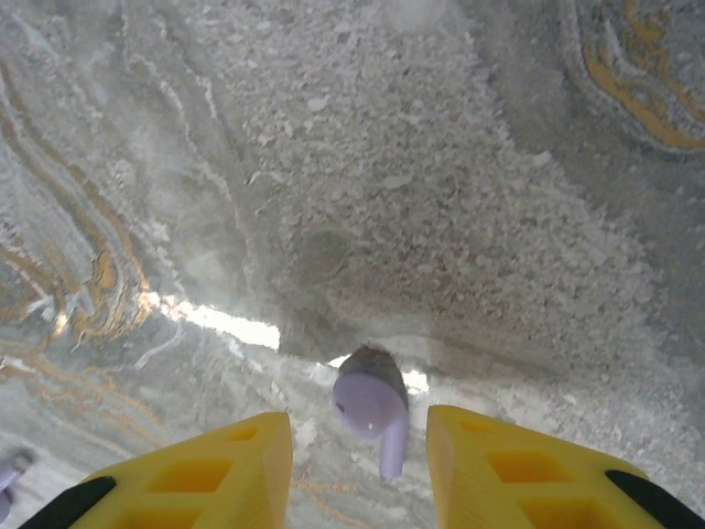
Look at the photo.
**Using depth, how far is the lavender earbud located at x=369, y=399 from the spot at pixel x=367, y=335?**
Somewhere around 1.5 cm.

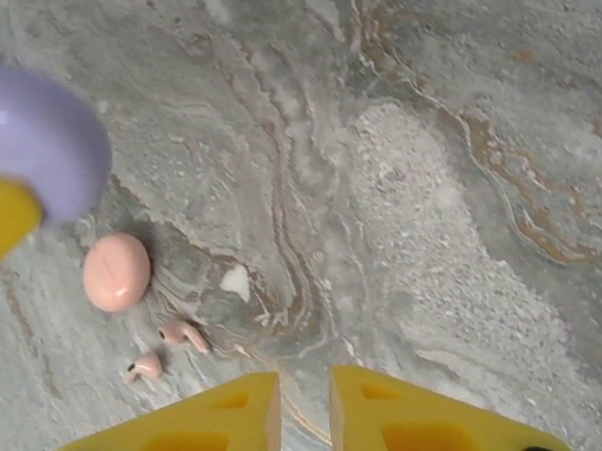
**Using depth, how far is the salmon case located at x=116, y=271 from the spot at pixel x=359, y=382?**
Somewhere around 27.6 cm.

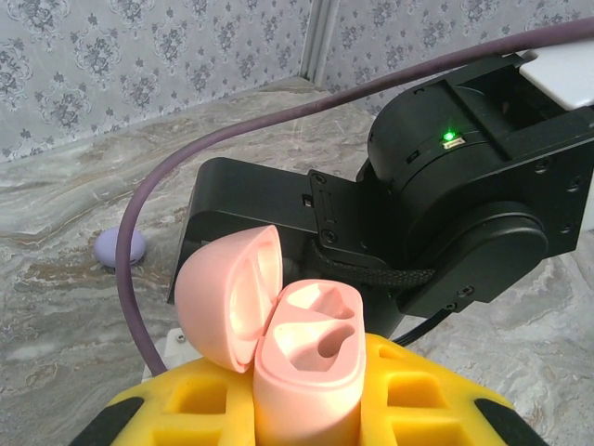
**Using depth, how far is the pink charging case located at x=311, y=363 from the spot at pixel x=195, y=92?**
Somewhere around 67.4 cm.

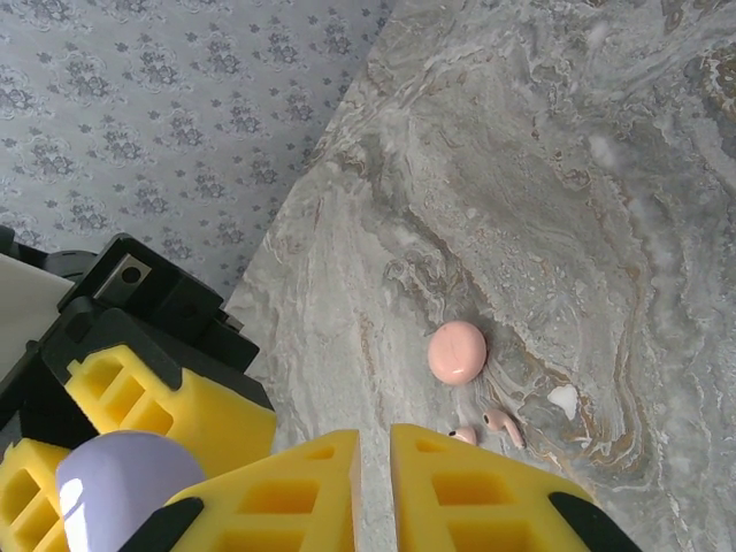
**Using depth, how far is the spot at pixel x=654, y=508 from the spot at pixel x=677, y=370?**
Somewhere around 7.4 cm.

